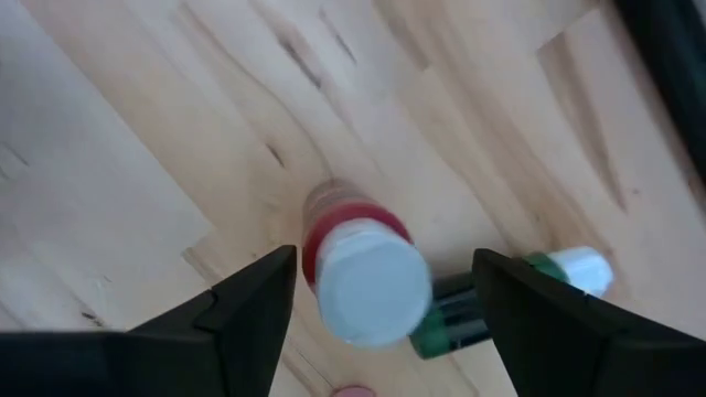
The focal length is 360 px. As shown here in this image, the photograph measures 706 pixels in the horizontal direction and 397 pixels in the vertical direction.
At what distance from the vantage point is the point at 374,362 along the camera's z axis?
7.60 inches

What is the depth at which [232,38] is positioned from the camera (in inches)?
6.28

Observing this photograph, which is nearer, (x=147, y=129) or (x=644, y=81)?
(x=147, y=129)

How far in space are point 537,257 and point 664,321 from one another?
0.11 m

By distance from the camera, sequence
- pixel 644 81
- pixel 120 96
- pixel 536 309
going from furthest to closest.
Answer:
pixel 644 81
pixel 120 96
pixel 536 309

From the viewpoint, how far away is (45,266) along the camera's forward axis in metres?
0.16

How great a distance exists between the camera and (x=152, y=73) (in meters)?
0.16

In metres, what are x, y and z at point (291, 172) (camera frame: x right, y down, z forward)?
(-0.029, -0.013, 0.172)

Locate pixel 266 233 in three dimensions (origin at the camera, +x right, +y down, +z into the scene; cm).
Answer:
(-4.2, 1.6, 17.5)

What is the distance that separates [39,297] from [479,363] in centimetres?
22.5

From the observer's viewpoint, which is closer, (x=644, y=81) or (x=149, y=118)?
(x=149, y=118)

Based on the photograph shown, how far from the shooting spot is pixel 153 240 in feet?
0.55

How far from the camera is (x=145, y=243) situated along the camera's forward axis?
6.61 inches

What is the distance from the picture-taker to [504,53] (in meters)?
0.18

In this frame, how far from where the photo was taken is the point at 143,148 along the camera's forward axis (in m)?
0.16

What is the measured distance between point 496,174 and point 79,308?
21.5 centimetres

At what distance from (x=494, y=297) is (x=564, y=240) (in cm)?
13.1

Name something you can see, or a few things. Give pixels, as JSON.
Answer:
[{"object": "green bottle", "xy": [557, 270]}]
